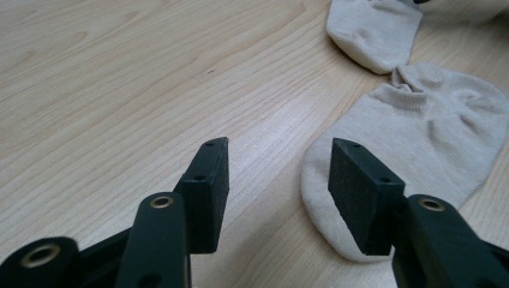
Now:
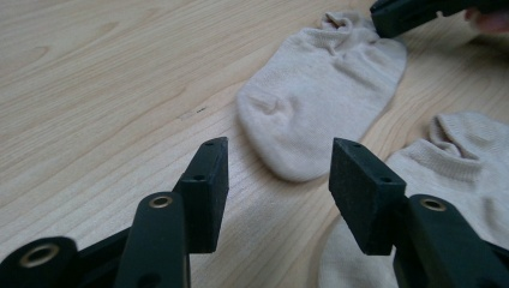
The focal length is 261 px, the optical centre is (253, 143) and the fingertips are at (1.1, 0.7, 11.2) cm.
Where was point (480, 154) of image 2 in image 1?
[428, 91]
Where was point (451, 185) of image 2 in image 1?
[405, 114]
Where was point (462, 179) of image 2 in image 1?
[413, 109]
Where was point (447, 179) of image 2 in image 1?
[402, 110]
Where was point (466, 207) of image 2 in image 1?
[414, 127]
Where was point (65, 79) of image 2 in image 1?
[103, 54]
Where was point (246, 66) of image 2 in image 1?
[246, 39]
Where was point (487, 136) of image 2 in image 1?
[436, 78]
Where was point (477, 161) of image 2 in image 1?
[422, 93]
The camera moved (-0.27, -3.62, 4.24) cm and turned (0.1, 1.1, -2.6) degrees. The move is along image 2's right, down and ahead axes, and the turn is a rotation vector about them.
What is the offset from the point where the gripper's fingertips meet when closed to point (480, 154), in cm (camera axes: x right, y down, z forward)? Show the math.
In image 1: (428, 91)
Lens distortion: small
Without the rotation = (428, 91) rotated by (-0.1, -1.1, 2.6) degrees = (423, 100)
Shift in x = 423 - 480 = -57 px
Pixels from centre = 423 - 253 = 170 px
Depth = (focal length × move right - pixels from centre × move ahead) / shift = (261 × (-0.27) - 170 × 4.24) / (-57) = (-70.47 - 720.8) / (-57) = -791.27 / (-57) = 13.9 cm
Right of the camera ≈ 12.3 cm
Down from the camera ≈ 0.6 cm
Offset = (right, down, depth) - fingertips = (12.3, 0.6, 13.9) - (1.1, 0.7, 11.2) = (11.2, -0.1, 2.7) cm
Between the fingers? no
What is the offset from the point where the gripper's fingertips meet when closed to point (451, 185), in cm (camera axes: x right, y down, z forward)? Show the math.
In image 1: (405, 114)
Lens distortion: small
Without the rotation = (405, 114) rotated by (-0.1, -1.1, 2.6) degrees = (399, 122)
Shift in y = 122 - 185 = -63 px
Pixels from centre = 122 - 143 = -21 px
Depth = (focal length × move down - pixels from centre × move ahead) / shift = (261 × (-3.62) - (-21) × 4.24) / (-63) = (-944.82 - (-89.04)) / (-63) = -855.78 / (-63) = 13.6 cm
Right of the camera ≈ 10.5 cm
Down from the camera ≈ 2.2 cm
Offset = (right, down, depth) - fingertips = (10.5, 2.2, 13.6) - (1.1, 0.7, 11.2) = (9.4, 1.5, 2.4) cm
Between the fingers? no
